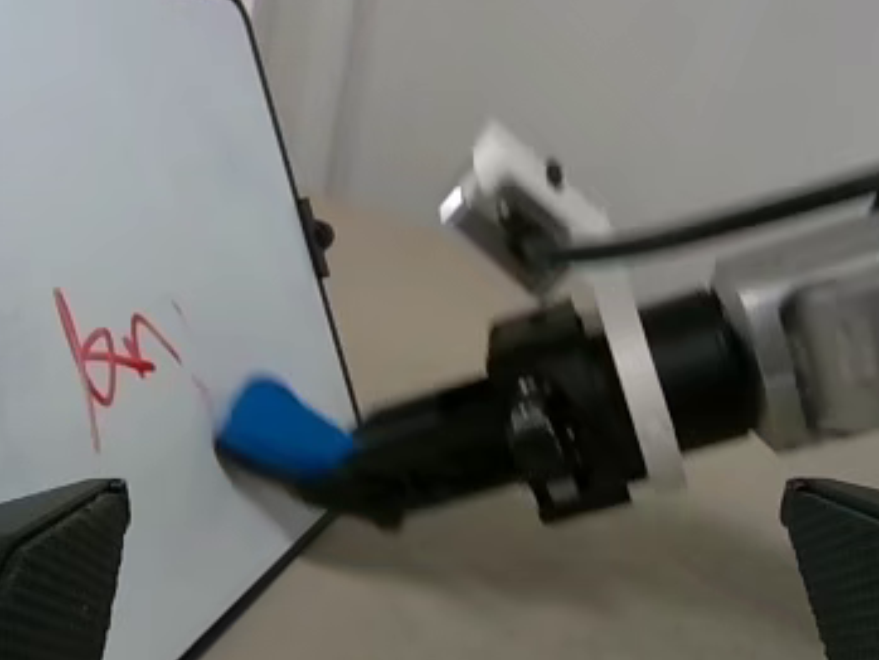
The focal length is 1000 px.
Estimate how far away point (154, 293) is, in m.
0.292
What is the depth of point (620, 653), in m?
0.326
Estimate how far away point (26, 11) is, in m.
0.261
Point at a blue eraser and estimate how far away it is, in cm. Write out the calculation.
Pixel: (270, 429)
Opposite edges: (234, 403), (324, 473)
Size in pixels = sqrt((324 - 234)^2 + (473 - 403)^2) = 114 px
True size: about 3.6 cm
Distance = focal length * true size / size in pixels = 1000 * 3.6 / 114 = 31.6 cm
